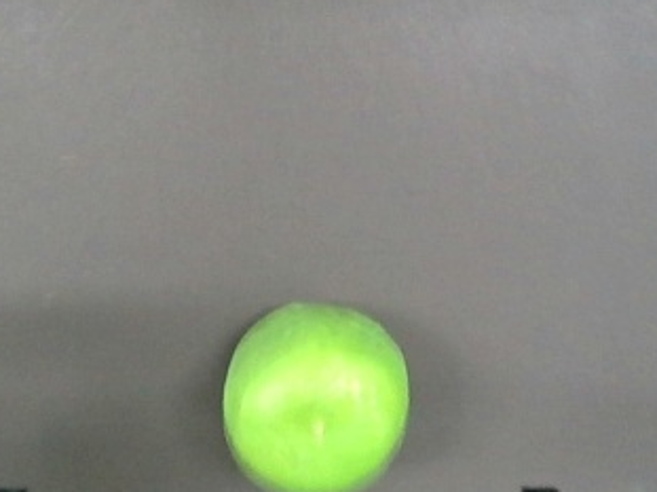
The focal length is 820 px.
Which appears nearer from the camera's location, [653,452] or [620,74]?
[620,74]

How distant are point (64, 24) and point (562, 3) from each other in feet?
0.712

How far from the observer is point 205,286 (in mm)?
367

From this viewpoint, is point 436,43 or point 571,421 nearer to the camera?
point 436,43

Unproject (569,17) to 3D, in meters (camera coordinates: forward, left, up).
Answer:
(0.355, -0.105, 0.100)

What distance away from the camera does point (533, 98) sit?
360mm

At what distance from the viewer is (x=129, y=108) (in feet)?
1.168

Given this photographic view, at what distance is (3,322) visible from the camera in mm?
367

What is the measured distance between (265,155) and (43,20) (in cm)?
11.3

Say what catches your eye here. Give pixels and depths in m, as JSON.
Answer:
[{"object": "apple", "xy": [317, 402], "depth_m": 0.308}]

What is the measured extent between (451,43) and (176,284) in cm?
16.1

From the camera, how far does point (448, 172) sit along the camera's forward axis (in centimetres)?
36.3

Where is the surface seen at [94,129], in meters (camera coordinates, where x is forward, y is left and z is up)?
(0.357, 0.103, 0.051)

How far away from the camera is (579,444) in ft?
1.252

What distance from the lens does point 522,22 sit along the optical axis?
35.5cm

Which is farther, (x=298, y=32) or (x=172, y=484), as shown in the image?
(x=172, y=484)

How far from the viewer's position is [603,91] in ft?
1.181

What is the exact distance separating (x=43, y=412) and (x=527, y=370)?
22.2 cm
